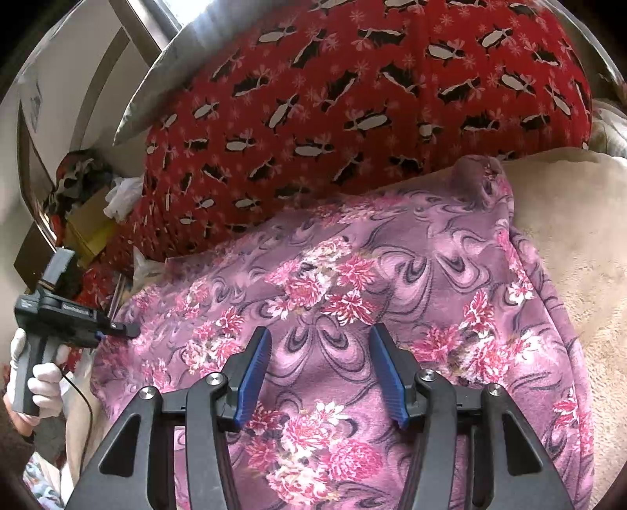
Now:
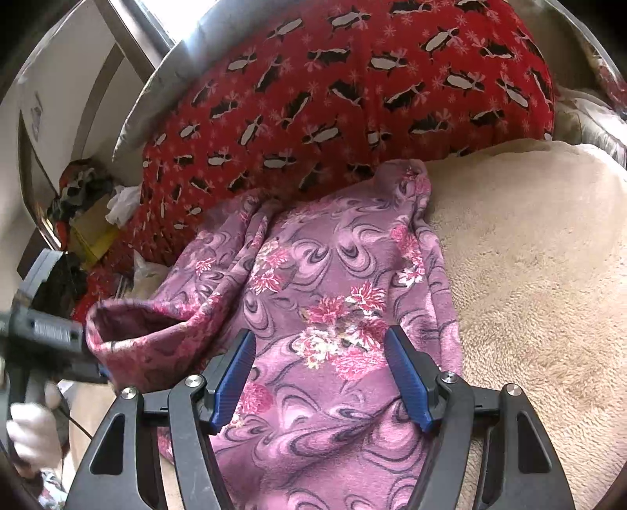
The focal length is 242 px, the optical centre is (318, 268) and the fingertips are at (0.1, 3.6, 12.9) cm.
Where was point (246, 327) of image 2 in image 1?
[327, 366]
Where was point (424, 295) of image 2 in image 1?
[543, 311]
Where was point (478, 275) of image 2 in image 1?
[582, 291]
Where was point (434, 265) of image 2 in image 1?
[543, 279]
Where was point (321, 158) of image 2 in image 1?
[363, 148]
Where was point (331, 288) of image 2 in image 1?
[440, 315]
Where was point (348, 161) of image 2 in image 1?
[393, 154]
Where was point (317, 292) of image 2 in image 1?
[422, 322]
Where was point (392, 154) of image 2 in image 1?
[441, 150]
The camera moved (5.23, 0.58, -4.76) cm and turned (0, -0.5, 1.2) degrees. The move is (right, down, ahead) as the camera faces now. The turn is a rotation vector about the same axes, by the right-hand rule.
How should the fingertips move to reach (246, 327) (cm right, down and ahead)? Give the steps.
In image 1: (327, 366)
Lens distortion: small
Corrected for the turn = (327, 366) rotated by (0, 0.5, -1.2) degrees = (331, 366)
Disparity in x = 331 - 246 = 85 px
Pixels from centre = 331 - 318 = 13 px
Depth = (focal length * move right - pixels from centre * move ahead) / disparity = (242 * 5.23 - 13 * (-4.76)) / 85 = (1265.66 - (-61.88)) / 85 = 1327.54 / 85 = 15.6 cm
Right of the camera ~ -4.9 cm
Down from the camera ~ 4.0 cm
Offset = (right, down, depth) - fingertips = (-4.9, 4.0, 15.6) - (0.1, 3.6, 12.9) = (-5.0, 0.4, 2.7) cm
Between the fingers? no
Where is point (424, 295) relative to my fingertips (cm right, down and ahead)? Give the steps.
In image 1: (543, 311)
Lens distortion: too large to triangulate
Depth by eye ~ 12.6 cm
Right of the camera ~ 5.9 cm
Down from the camera ~ 1.5 cm
Offset = (right, down, depth) - fingertips = (5.9, 1.5, 12.6) - (0.1, 3.6, 12.9) = (5.8, -2.1, -0.3) cm
Between the fingers? no
